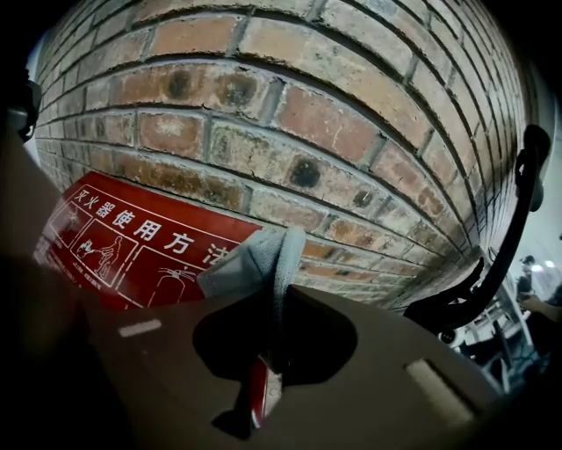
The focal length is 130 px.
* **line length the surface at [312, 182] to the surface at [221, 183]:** 11.1 centimetres
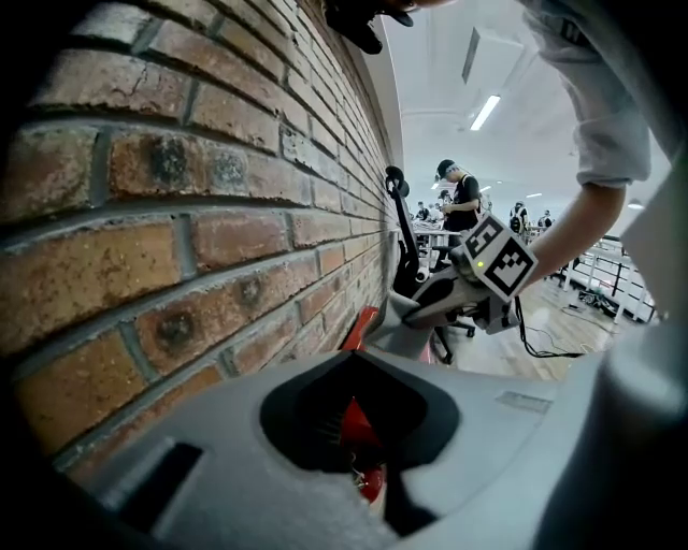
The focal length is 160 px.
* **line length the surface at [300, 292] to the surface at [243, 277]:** 9.9 centimetres
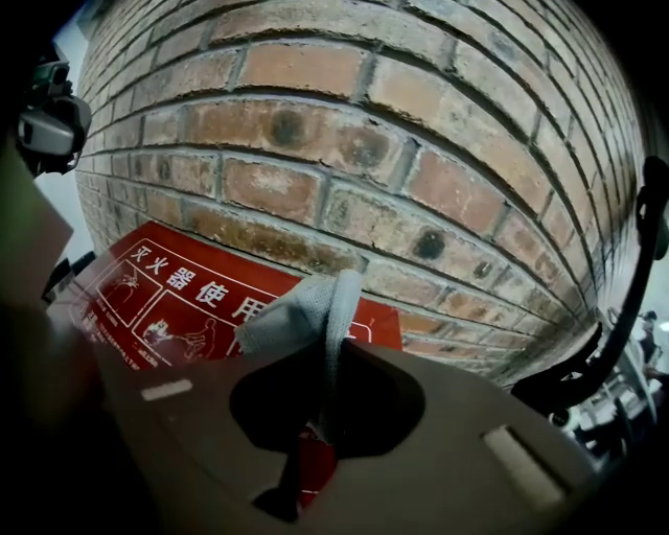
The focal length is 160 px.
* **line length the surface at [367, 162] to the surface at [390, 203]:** 4.1 centimetres
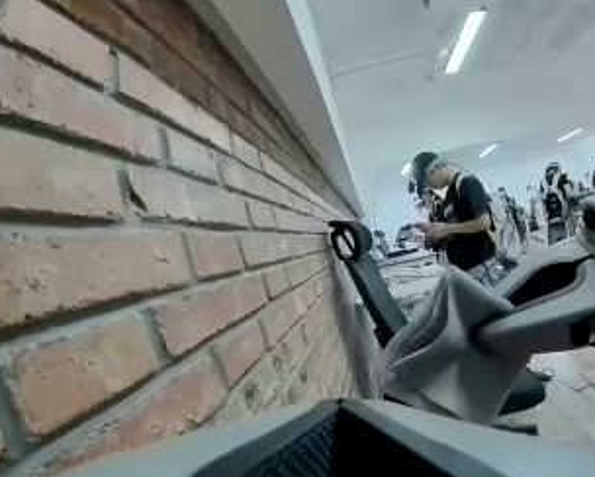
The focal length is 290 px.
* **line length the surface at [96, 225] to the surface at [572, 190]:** 440.0 centimetres
